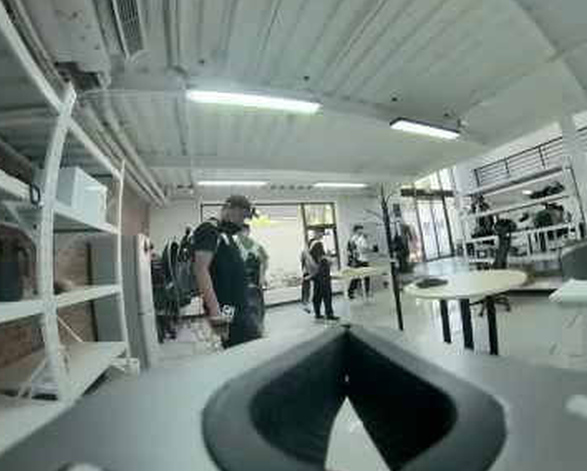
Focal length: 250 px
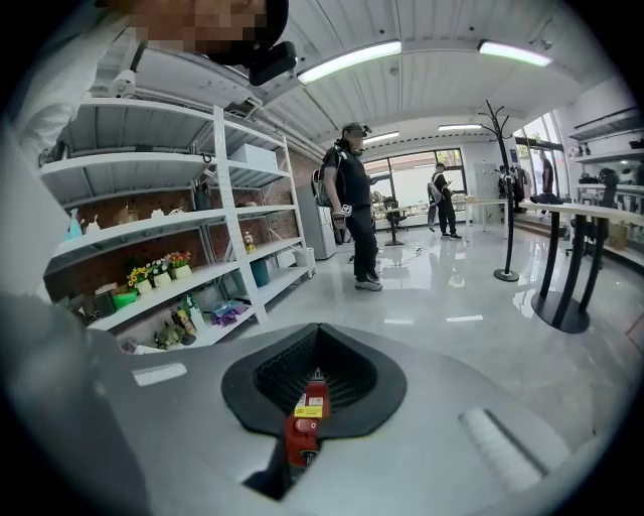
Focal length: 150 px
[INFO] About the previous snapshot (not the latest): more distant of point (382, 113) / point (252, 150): Point (252, 150)
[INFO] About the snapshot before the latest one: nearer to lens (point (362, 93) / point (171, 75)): Point (171, 75)
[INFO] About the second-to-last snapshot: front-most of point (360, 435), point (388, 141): Point (360, 435)
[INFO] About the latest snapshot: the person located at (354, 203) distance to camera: 114 centimeters
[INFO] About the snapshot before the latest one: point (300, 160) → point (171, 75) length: 283 centimeters
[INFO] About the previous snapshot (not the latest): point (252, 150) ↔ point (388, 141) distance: 211 centimeters
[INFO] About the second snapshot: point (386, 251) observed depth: 251 centimeters
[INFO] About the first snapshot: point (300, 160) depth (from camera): 414 centimeters
